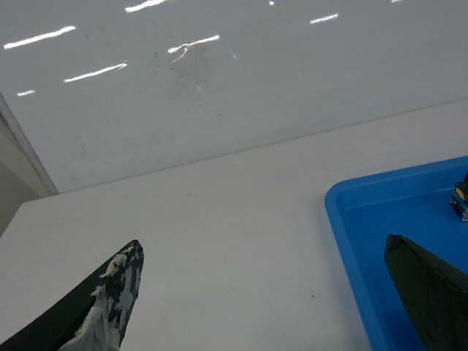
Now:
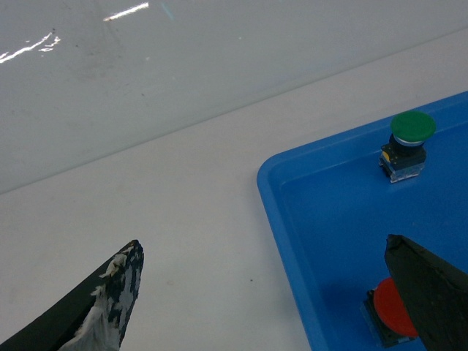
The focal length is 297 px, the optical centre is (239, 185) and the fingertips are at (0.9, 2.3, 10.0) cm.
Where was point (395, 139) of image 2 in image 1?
out of view
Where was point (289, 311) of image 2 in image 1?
[354, 331]
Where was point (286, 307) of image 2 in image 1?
[349, 326]
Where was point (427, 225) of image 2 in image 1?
out of view
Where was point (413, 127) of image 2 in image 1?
out of view
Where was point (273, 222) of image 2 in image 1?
[340, 243]
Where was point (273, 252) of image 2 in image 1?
[337, 271]
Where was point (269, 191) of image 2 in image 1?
[337, 213]
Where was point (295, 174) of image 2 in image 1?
[362, 201]
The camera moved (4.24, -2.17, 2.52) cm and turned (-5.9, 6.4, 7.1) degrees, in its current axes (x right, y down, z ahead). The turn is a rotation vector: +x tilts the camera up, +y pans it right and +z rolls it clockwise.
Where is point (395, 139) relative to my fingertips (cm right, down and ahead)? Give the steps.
In image 1: out of view, so can't triangulate
Depth by eye ~ 28.5 cm
Right of the camera ~ 15.2 cm
Down from the camera ~ -4.5 cm
Offset = (right, down, depth) - fingertips = (15.2, -4.5, 28.5) - (0.9, 2.3, 10.0) = (14.3, -6.8, 18.5) cm
Between the fingers? no
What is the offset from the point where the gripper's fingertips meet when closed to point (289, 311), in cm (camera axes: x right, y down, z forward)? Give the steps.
In image 1: (354, 331)
Lens distortion: small
With the camera's turn undone = (354, 331) rotated by (5.9, -6.4, -7.1) degrees = (327, 278)
Shift in x = 327 - 289 = 38 px
Pixels from centre = 327 - 239 = 88 px
Depth = (focal length * move right - pixels from centre * move ahead) / shift = (297 * 4.24 - 88 * 2.52) / 38 = (1259.28 - 221.76) / 38 = 1037.52 / 38 = 27.3 cm
Right of the camera = (x - centre x) * depth / focal length = (289 - 239) * 27.3 / 297 = 4.6 cm
Down from the camera = (y - centre y) * depth / focal length = (311 - 185) * 27.3 / 297 = 11.6 cm
Offset = (right, down, depth) - fingertips = (4.6, 11.6, 27.3) - (0.9, 2.3, 10.0) = (3.7, 9.3, 17.3) cm
Between the fingers? no
